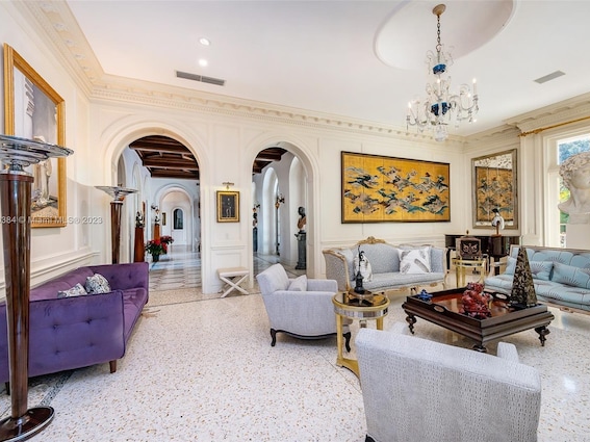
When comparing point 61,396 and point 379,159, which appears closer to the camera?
point 61,396

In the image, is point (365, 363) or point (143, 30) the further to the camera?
point (143, 30)

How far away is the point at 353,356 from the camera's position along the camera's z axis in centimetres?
285

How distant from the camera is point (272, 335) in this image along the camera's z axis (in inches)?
122

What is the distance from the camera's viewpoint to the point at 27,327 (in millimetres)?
1975

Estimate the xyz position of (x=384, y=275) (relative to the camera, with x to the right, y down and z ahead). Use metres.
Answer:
(1.50, 0.90, 4.68)

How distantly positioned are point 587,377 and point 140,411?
3647 mm

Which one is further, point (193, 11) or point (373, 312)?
point (193, 11)

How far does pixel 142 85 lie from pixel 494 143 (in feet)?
26.5

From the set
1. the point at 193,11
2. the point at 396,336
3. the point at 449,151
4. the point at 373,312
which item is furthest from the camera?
the point at 449,151

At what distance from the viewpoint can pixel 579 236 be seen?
4561 millimetres

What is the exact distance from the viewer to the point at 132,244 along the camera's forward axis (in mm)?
8393

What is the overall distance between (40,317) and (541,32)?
5.98 meters

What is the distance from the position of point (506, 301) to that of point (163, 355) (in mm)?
3742

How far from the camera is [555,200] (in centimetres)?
598

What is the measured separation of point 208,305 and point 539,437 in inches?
163

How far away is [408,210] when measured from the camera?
718 centimetres

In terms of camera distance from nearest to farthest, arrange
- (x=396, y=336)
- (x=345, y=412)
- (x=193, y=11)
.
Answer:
(x=396, y=336)
(x=345, y=412)
(x=193, y=11)

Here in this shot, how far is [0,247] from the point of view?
243 centimetres

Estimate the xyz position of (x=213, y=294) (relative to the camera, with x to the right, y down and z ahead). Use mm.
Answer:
(-1496, 1364, 5265)

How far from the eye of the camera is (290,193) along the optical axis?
8.88m

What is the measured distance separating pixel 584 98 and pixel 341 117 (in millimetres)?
4487

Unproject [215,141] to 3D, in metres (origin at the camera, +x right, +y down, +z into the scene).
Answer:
(-1.51, -1.51, 5.45)
